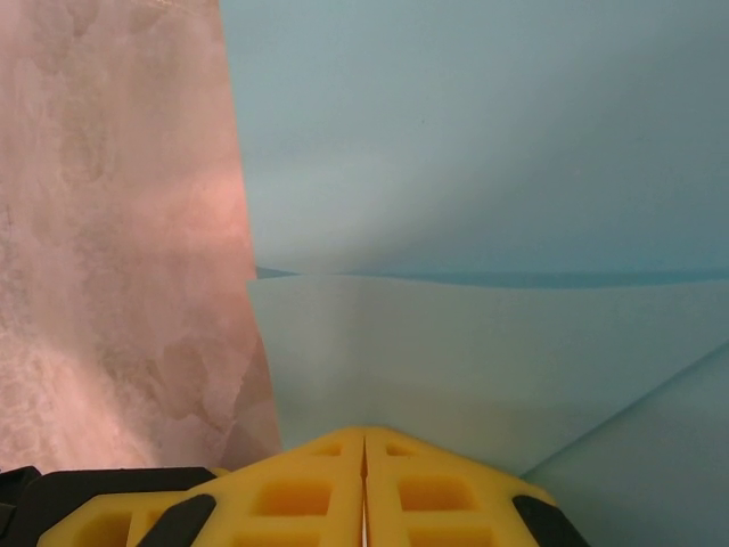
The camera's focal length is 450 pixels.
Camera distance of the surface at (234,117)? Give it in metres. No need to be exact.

~0.10 metres

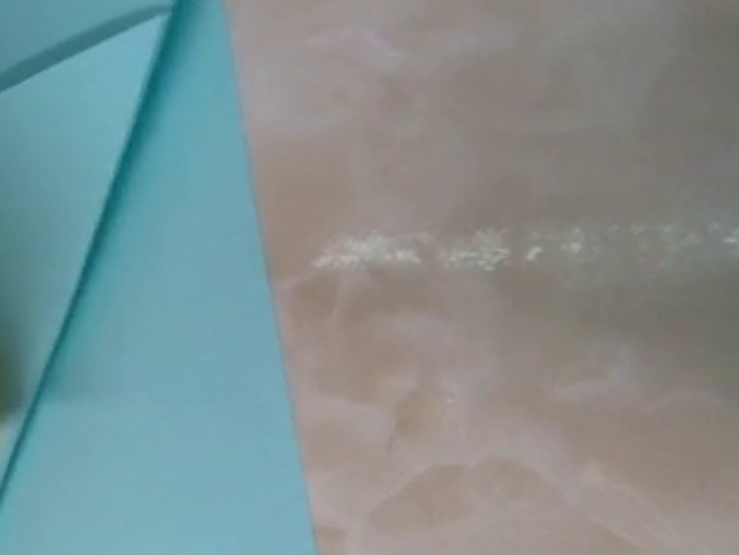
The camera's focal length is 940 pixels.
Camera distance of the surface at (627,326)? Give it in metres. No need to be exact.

~0.12 metres

